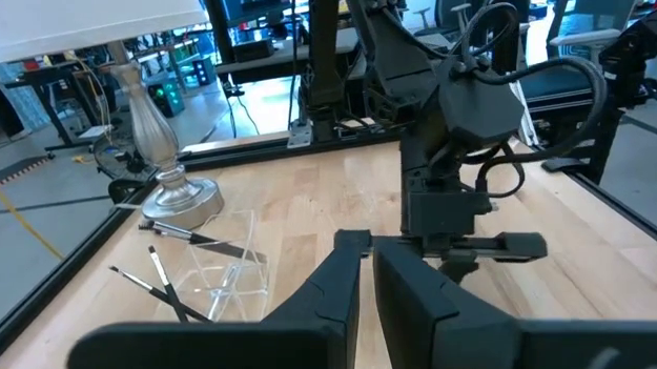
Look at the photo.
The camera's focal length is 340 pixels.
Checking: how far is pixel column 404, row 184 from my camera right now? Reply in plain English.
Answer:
From the viewpoint of this photo, pixel column 404, row 184 is 12.8 in away.
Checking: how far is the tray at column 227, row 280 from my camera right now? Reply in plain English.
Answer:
From the viewpoint of this photo, the tray at column 227, row 280 is 16.4 in away.
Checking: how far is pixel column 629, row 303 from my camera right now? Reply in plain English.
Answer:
From the viewpoint of this photo, pixel column 629, row 303 is 11.9 in away.
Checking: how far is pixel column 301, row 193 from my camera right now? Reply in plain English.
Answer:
From the viewpoint of this photo, pixel column 301, row 193 is 22.9 in away.
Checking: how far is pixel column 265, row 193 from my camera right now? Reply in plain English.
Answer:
From the viewpoint of this photo, pixel column 265, row 193 is 23.7 in away.
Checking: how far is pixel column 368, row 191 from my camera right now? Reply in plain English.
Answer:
From the viewpoint of this photo, pixel column 368, row 191 is 21.8 in away.
